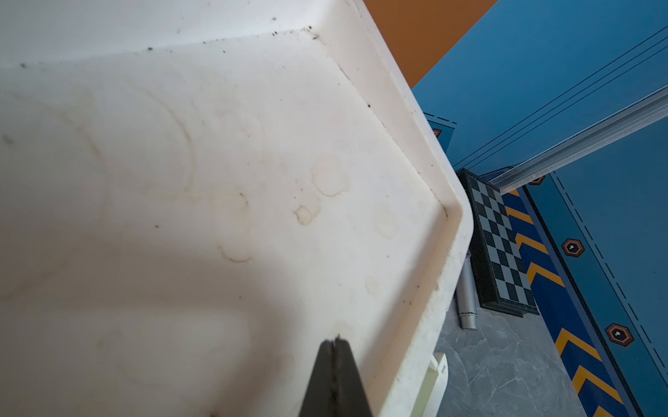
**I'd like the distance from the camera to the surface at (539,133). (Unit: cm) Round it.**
About 62 cm.

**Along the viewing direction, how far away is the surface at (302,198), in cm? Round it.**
Depth: 13 cm.

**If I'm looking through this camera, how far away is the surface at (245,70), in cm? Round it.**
About 13 cm from the camera.

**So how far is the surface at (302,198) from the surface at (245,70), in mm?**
Straight line: 65 mm.

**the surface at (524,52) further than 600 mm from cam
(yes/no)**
no

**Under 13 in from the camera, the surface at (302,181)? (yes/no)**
yes

